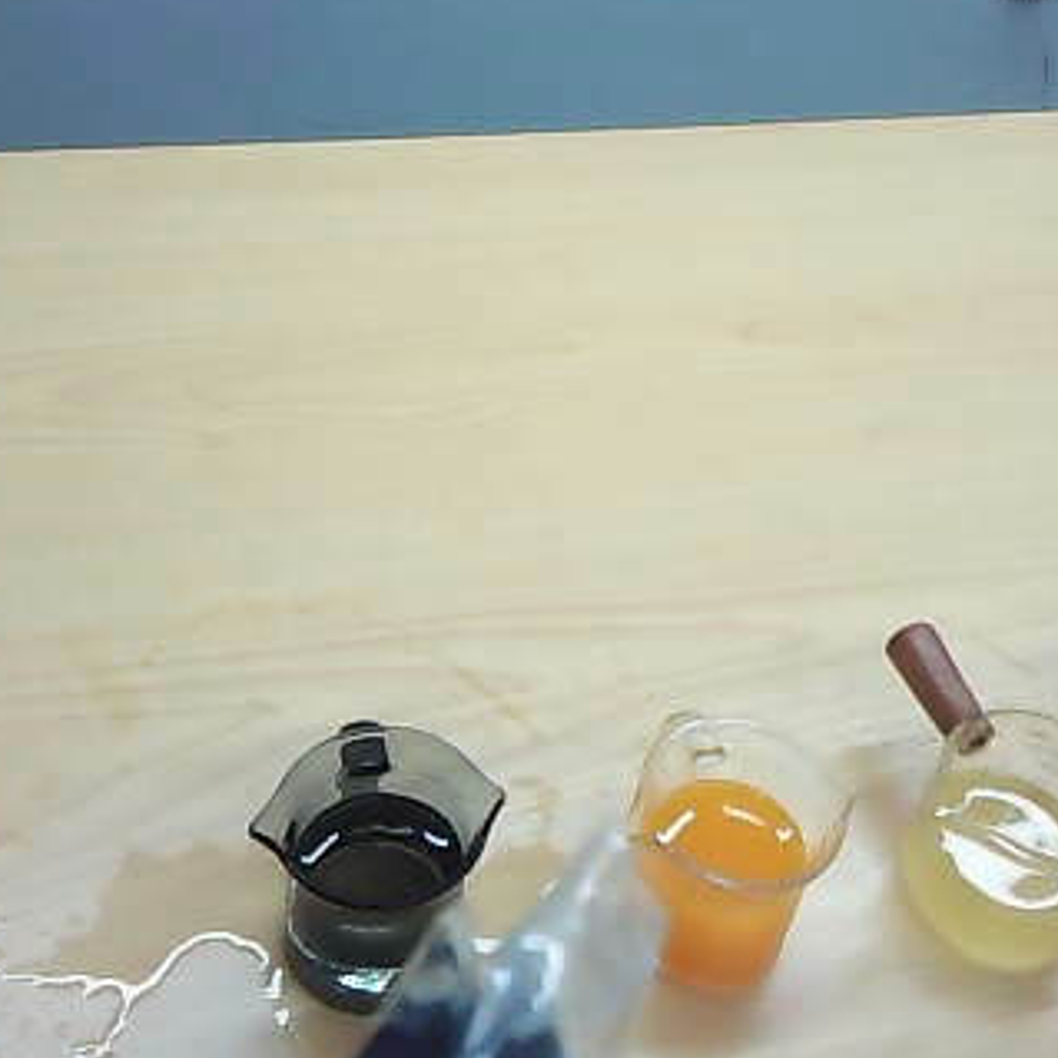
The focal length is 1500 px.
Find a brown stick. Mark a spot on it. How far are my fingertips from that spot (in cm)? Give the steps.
Where the fingertips would meet: pixel (471, 1008), depth ~ 9.5 cm
Brown stick: pixel (940, 674), depth ~ 50.1 cm
Ahead = object depth - fingertip depth = 50.1 - 9.5 = 40.6 cm
Right of the fingertips ~ 11.6 cm
Down from the fingertips ~ 5.2 cm
Straight-line distance = sqrt(ahead**2 + right**2 + down**2) = sqrt(40.6**2 + 11.6**2 + 5.2**2) = 42.5 cm
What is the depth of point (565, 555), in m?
0.58
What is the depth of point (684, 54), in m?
2.11
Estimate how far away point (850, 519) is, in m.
0.62
